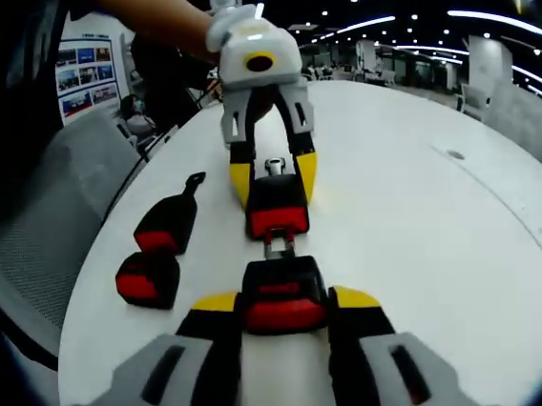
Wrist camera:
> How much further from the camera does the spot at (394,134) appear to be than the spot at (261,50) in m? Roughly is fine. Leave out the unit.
0.20
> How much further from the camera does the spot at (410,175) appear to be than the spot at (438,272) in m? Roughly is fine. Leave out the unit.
0.10
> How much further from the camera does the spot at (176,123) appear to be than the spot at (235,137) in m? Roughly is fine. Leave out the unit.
0.80
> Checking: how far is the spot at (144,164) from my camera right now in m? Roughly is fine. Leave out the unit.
0.39
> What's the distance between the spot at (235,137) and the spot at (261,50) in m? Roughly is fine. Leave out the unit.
0.09
